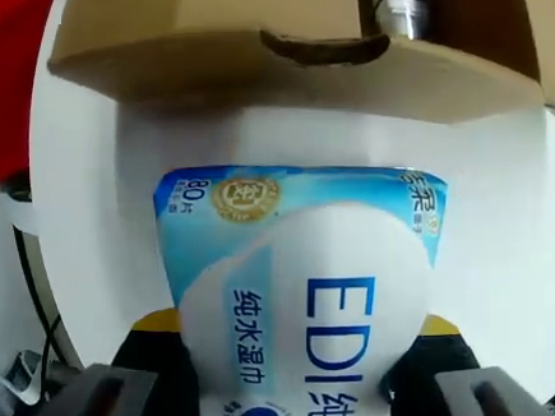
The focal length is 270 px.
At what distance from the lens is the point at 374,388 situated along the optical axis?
0.064 m

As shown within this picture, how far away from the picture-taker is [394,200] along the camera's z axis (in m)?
0.068

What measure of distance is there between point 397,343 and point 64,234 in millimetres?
209

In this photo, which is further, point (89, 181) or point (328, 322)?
point (89, 181)

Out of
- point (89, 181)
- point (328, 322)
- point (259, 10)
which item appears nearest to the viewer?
point (328, 322)

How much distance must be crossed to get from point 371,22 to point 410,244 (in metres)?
0.129

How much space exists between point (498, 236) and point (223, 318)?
19.8cm

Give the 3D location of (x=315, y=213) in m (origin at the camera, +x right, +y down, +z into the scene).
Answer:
(0.009, 0.001, 0.066)

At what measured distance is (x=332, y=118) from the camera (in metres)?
0.137

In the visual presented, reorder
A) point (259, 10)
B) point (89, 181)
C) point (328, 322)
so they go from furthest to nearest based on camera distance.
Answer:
point (89, 181) > point (259, 10) > point (328, 322)

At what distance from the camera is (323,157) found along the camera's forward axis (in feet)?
0.463

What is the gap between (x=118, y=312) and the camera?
0.161 m

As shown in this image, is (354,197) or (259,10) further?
(259,10)

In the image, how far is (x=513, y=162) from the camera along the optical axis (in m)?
0.141

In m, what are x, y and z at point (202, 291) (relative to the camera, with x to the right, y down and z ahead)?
(-0.021, 0.023, 0.070)

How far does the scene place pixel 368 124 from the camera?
0.451 feet

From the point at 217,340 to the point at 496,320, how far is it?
244mm

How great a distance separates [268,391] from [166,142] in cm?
13.1

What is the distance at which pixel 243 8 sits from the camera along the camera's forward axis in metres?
0.122

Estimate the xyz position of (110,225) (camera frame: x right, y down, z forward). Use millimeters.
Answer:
(-108, 12, 149)

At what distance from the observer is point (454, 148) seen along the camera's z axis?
0.140 metres

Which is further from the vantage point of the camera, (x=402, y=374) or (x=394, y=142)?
(x=394, y=142)

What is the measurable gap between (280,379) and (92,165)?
0.161 m
